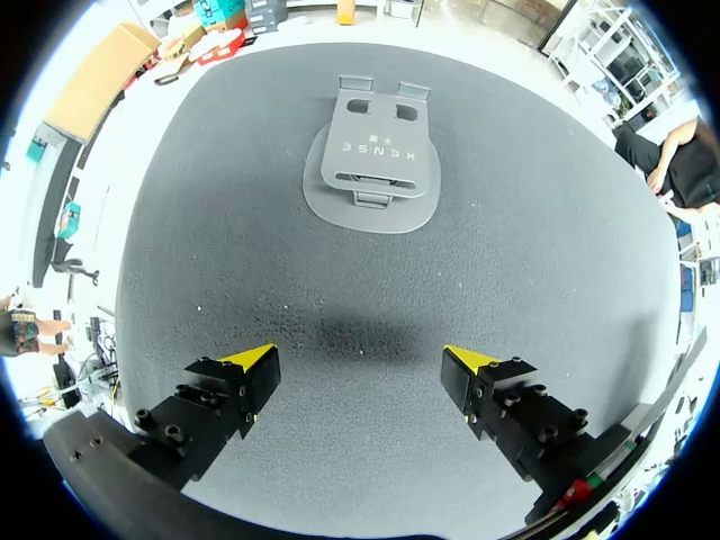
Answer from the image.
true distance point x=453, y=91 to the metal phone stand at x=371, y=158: 4.8 in.
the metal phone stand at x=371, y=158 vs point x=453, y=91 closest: The metal phone stand at x=371, y=158.
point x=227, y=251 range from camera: 5.0 in.
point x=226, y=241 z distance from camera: 5.0 in.
